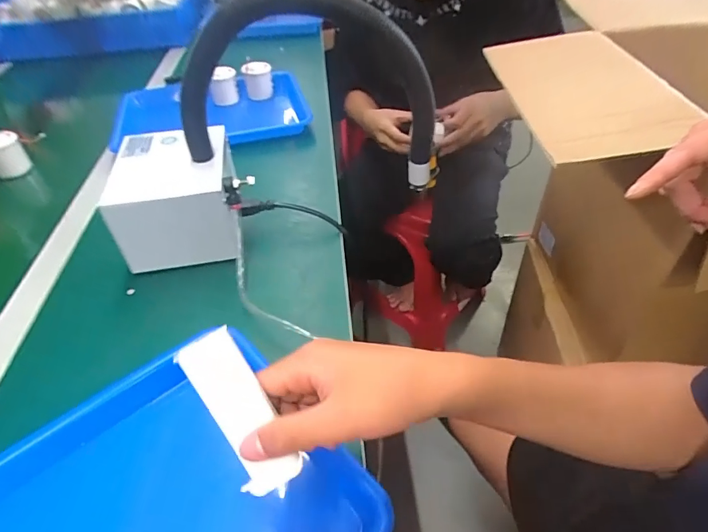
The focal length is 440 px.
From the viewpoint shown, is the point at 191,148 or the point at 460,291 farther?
the point at 460,291

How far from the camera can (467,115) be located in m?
0.823

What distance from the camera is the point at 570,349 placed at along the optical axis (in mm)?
764

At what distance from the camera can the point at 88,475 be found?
383 millimetres

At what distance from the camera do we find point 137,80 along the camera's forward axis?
1.335 m

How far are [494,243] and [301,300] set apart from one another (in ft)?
1.536

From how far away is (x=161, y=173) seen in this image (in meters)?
0.545

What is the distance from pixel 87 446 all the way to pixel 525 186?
1.251 m

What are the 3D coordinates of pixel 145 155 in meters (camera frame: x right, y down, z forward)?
(-0.258, -0.137, 0.547)

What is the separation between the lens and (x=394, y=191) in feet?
3.698

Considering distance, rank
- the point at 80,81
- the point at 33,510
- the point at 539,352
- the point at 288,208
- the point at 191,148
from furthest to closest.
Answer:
the point at 80,81 → the point at 539,352 → the point at 288,208 → the point at 191,148 → the point at 33,510

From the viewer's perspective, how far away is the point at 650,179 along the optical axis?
336mm

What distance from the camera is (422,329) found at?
48.11 inches

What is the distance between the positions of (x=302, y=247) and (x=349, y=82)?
2.184 feet

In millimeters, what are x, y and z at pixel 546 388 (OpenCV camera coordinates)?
(130, 83, 298)

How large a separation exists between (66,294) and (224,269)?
0.170 metres

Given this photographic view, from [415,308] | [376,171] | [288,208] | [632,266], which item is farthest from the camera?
[415,308]

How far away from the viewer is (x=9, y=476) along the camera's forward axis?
0.352 m

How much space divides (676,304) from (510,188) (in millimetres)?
729

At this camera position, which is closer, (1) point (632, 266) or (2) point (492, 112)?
(1) point (632, 266)

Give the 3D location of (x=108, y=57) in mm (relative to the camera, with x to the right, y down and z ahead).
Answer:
(-709, -603, 1276)

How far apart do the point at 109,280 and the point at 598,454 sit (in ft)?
1.672

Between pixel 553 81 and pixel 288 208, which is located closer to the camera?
pixel 288 208
